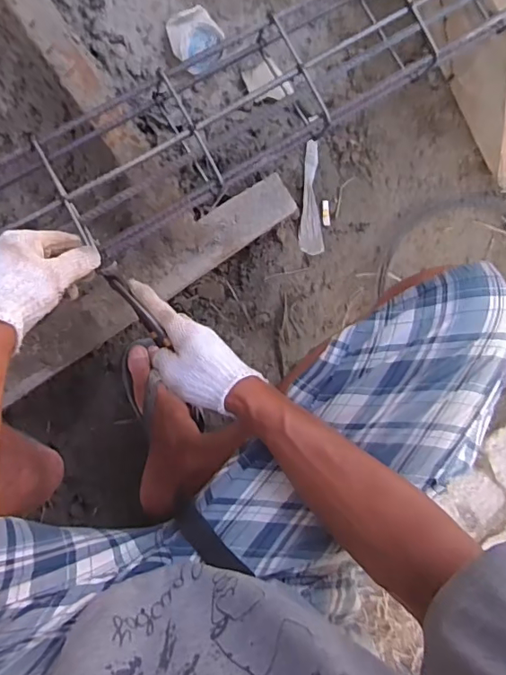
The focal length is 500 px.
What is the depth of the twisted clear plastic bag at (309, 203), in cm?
82.2
